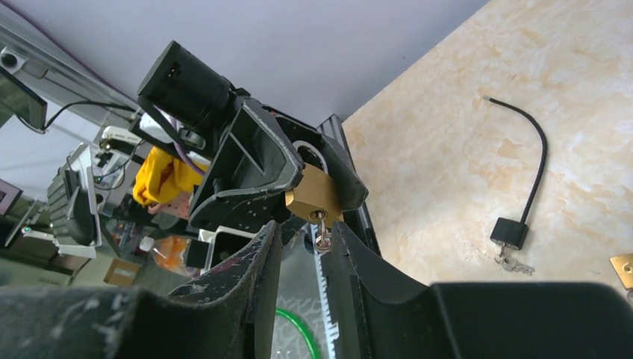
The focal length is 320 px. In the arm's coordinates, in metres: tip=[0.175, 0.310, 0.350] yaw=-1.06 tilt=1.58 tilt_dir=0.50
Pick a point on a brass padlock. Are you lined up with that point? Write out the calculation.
Brass padlock: pixel (313, 197)
Spot straight below the gripper: (517, 355)
Error right in the picture ≈ -0.004 m
Error up in the picture ≈ 0.024 m
Picture right, in the arm's axes = (cos(yaw), sin(yaw)) = (cos(-1.06), sin(-1.06)) = (0.489, -0.872)
Picture up, in the arm's axes = (-sin(yaw), cos(yaw)) = (0.872, 0.489)
Move = error right * picture right + error up * picture up = -0.004 * (0.489, -0.872) + 0.024 * (0.872, 0.489) = (0.019, 0.015) m
Goal = tip + move = (0.175, 0.310) + (0.019, 0.015) = (0.194, 0.325) m
Length of the move = sqrt(0.019^2 + 0.015^2) = 0.024 m
Lined up (within 0.02 m)? 0.024 >= 0.02, so no
